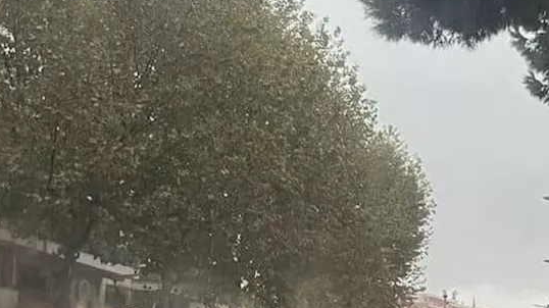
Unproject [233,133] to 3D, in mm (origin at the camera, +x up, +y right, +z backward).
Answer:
(483, -954, -29164)

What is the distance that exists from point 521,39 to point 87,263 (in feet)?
117

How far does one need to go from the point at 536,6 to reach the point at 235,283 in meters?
19.0

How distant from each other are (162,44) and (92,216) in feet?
14.8

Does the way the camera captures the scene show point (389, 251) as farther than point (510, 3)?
Yes

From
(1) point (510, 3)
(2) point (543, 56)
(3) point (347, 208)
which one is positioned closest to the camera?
(1) point (510, 3)

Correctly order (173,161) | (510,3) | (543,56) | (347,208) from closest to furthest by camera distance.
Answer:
1. (510,3)
2. (543,56)
3. (173,161)
4. (347,208)

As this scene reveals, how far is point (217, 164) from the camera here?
2908 centimetres

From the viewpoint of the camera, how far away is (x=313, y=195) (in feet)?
113

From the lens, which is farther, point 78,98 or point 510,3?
point 78,98

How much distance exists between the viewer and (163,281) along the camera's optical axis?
3892 cm

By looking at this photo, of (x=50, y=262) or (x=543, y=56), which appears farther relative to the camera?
(x=50, y=262)

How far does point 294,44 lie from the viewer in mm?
33799

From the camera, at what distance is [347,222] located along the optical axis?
3794 centimetres

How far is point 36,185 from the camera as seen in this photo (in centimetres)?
2865

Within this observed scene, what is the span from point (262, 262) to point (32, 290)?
16.9 m

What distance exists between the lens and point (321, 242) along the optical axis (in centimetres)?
3538

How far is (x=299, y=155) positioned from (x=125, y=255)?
8875mm

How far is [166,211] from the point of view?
29148 millimetres

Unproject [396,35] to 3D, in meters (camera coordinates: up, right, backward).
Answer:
(2.07, 2.13, -21.77)

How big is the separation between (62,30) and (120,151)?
9.53 feet

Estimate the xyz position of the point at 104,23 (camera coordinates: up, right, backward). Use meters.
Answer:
(2.91, -3.79, -28.38)

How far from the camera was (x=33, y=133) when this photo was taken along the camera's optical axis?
27.6 m
